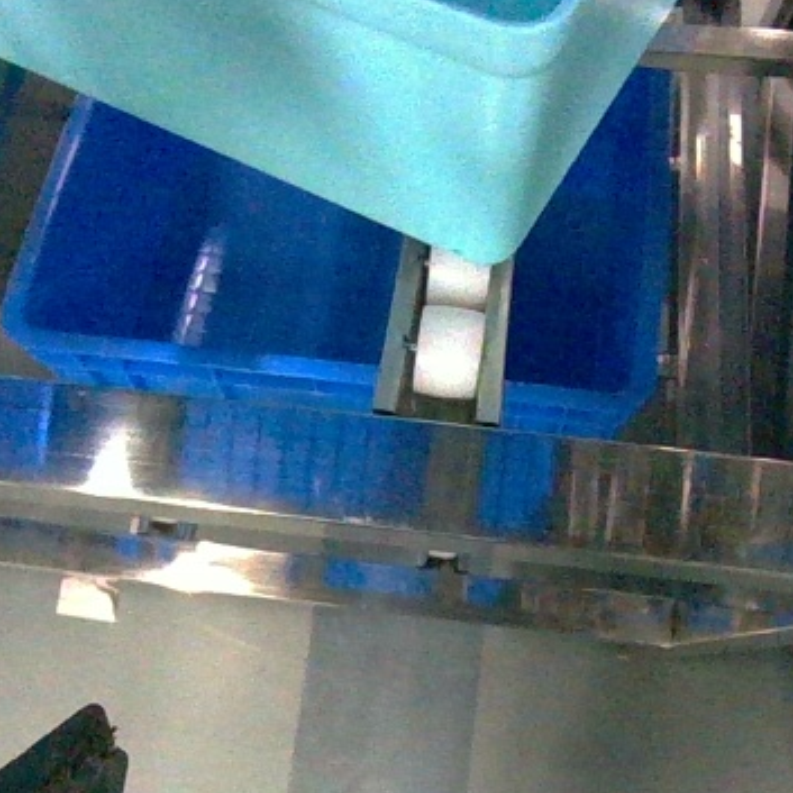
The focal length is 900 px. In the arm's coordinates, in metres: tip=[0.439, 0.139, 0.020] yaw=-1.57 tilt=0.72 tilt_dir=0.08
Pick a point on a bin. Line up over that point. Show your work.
Bin: at (329, 93)
Going straight down, the gripper lands at: (476, 711)
Offset right in the picture ≈ -0.044 m
Offset up in the picture ≈ 0.180 m
Picture right, in the arm's axes = (cos(yaw), sin(yaw)) = (cos(-1.57), sin(-1.57)) = (0.001, -1.000)
Picture up, in the arm's axes = (-sin(yaw), cos(yaw)) = (1.000, 0.001)
Move = offset right · picture right + offset up · picture up = -0.044 · (0.001, -1.000) + 0.180 · (1.000, 0.001) = (0.180, 0.044) m
Target = tip + move = (0.439, 0.139) + (0.180, 0.044) = (0.619, 0.183) m
Distance to move = √(0.180² + 0.044²) = 0.185 m
Lined up before the move (within 0.02 m)? 0.185 ≥ 0.02, so no
